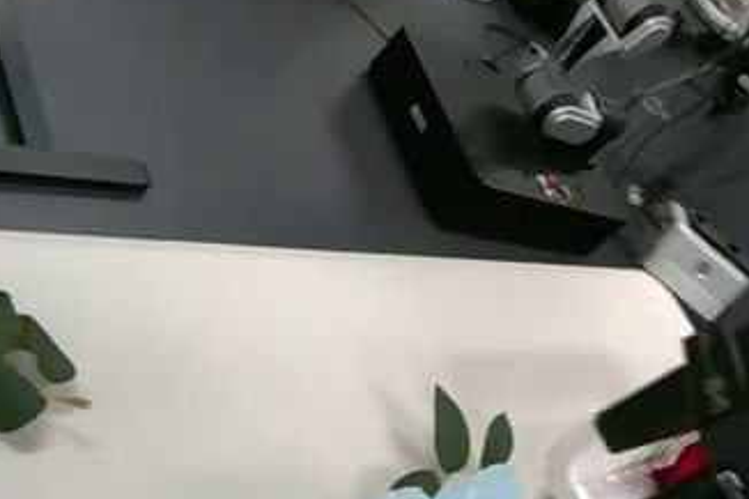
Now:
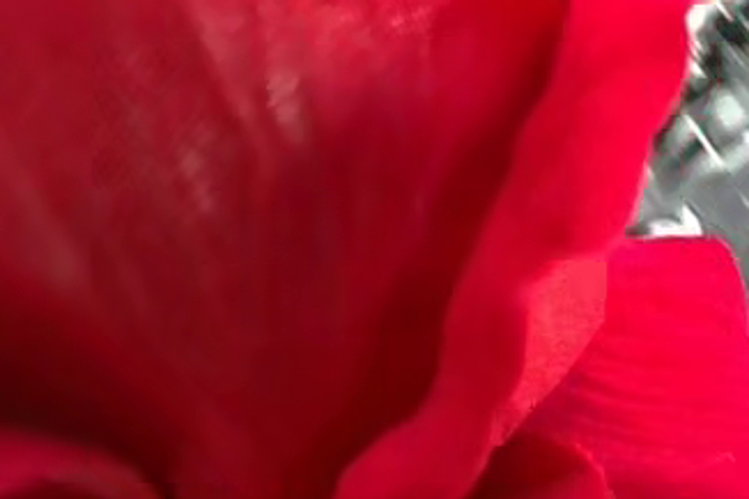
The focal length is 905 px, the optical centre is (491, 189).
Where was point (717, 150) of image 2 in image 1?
[617, 31]
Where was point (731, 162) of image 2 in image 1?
[628, 41]
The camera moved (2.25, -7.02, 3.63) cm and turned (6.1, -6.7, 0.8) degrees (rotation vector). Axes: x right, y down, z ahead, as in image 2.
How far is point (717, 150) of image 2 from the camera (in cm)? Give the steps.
Match in image 1: (617, 31)
Lens distortion: small
Without the rotation = (617, 31) rotated by (-6.1, 6.7, -0.8) degrees = (723, 124)
Disparity in y = 124 - 150 = -26 px
Pixels from centre = 124 - 189 = -65 px
Depth = (focal length · move down - pixels from centre · move ahead) / disparity = (905 · (-7.02) - (-65) · 3.63) / (-26) = (-6353.1 - (-235.95)) / (-26) = -6117.15 / (-26) = 235.3 cm
